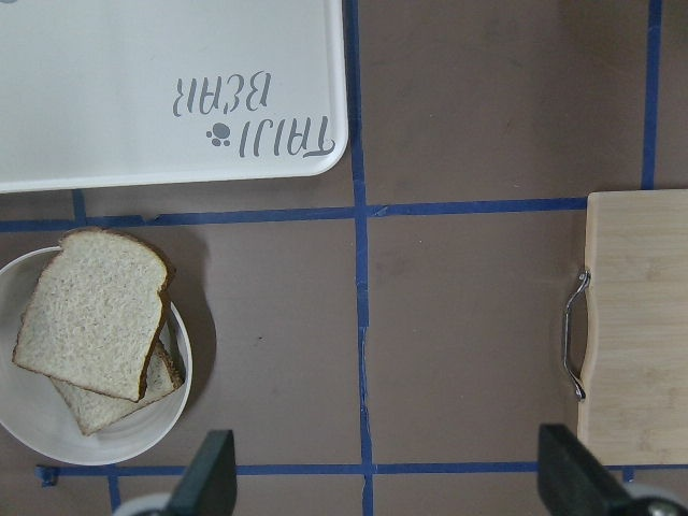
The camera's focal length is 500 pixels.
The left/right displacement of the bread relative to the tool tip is 21.6 cm left.
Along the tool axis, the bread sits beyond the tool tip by 24.4 cm.
